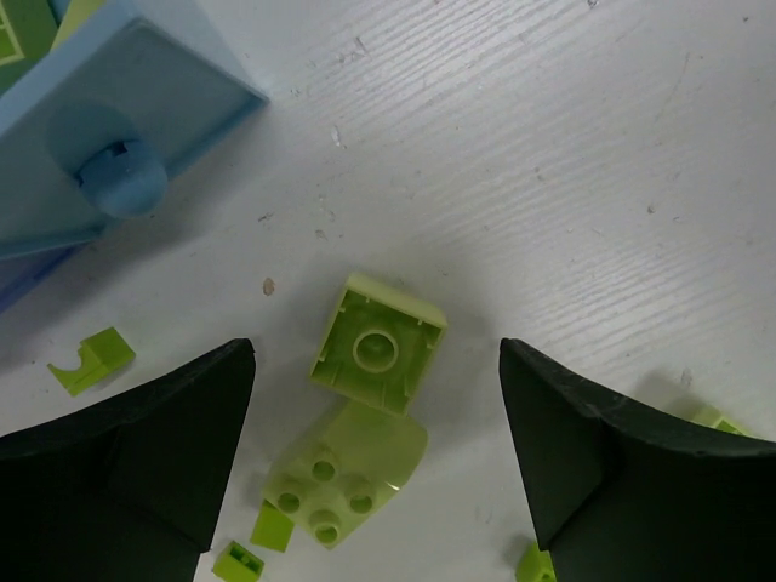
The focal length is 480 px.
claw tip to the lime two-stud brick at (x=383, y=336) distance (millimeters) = 14
